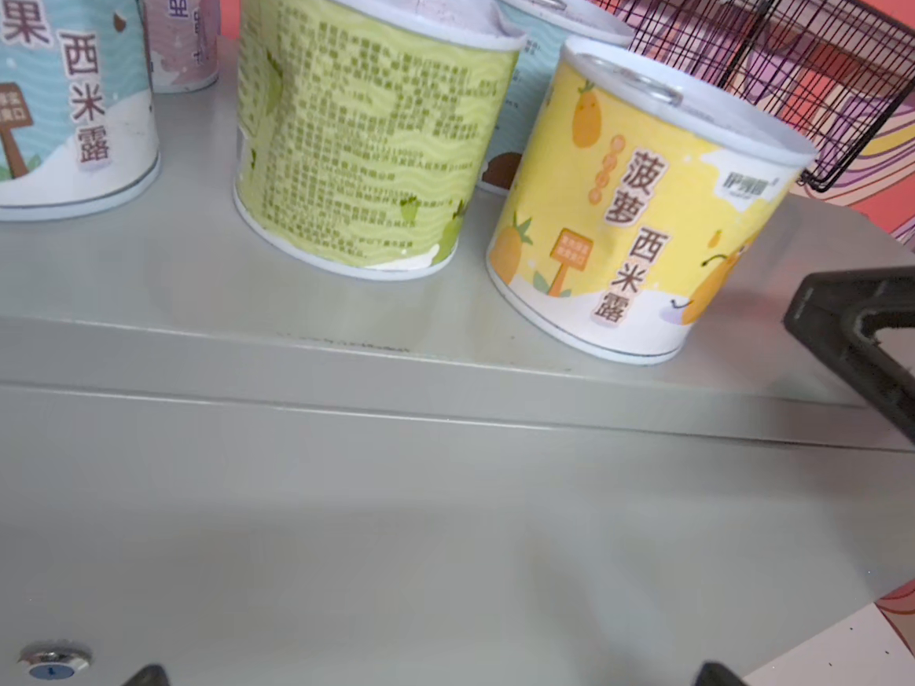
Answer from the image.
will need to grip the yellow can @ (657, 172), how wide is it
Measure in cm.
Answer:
About 6.7 cm.
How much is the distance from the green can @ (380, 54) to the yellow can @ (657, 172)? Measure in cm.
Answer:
About 7.2 cm.
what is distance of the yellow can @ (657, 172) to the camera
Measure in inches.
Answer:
About 5.2 in.
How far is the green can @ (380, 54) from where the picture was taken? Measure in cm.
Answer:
About 11.7 cm.
